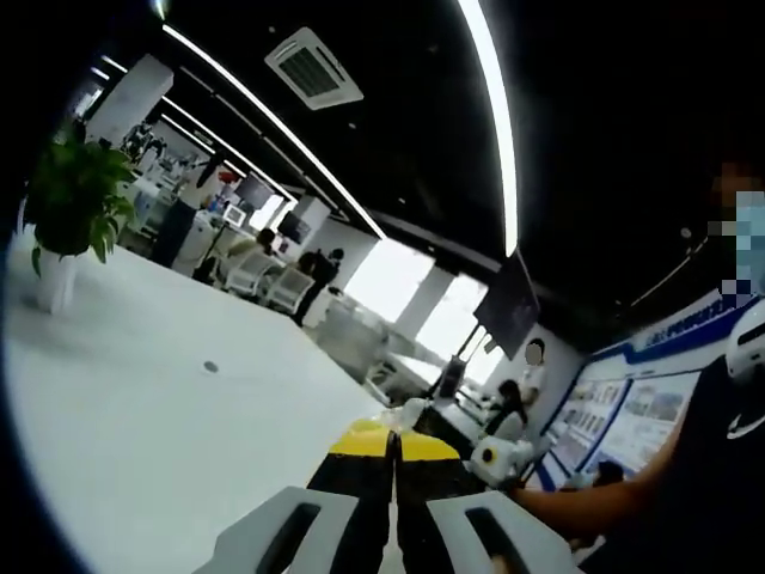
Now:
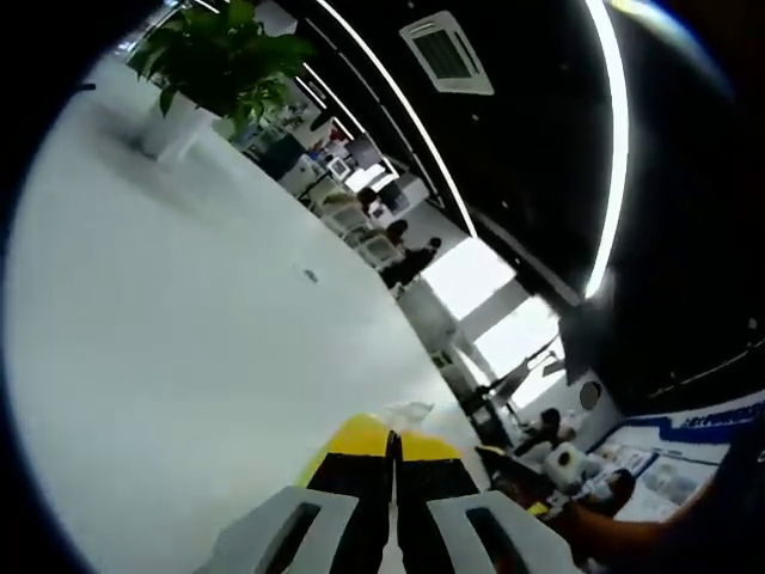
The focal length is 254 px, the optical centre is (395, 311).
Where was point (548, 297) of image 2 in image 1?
[471, 272]
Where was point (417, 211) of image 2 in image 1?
[322, 232]
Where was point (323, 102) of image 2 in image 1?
[211, 147]
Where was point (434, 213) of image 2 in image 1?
[340, 228]
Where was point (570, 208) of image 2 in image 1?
[467, 184]
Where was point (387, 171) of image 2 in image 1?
[285, 200]
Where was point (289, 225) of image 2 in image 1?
[184, 316]
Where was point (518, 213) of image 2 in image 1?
[418, 205]
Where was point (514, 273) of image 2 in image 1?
[433, 260]
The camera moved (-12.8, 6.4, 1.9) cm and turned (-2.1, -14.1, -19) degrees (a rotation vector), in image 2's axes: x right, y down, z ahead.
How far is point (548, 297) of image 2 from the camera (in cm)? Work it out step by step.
Match in image 1: (471, 272)
Lens distortion: too large to triangulate
Depth by eye ≈ 463.6 cm
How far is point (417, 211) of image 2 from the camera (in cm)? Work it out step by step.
Match in image 1: (322, 232)
Lens distortion: small
With the camera's turn undone = (322, 232) rotated by (2.1, 14.1, 19) degrees = (415, 215)
Shift in y = 215 − 211 = 4 px, too small to triangulate
Depth by eye ≈ 691.5 cm
